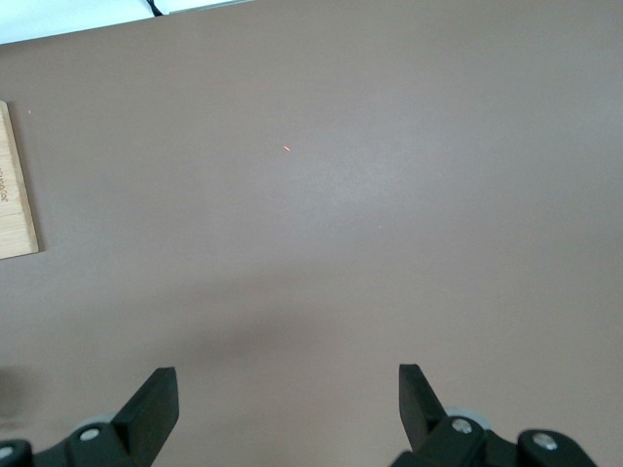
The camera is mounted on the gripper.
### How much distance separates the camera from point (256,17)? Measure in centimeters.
roughly 58.9 centimeters

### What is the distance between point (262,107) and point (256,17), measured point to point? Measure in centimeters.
roughly 14.1 centimeters

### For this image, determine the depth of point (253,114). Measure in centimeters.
roughly 59.5 centimeters

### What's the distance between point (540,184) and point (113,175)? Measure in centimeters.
roughly 68.9 centimeters

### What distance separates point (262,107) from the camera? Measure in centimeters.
roughly 59.5 centimeters

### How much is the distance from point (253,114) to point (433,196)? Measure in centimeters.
roughly 31.6 centimeters

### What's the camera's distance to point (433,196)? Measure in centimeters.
roughly 60.7 centimeters

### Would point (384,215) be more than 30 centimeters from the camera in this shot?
yes

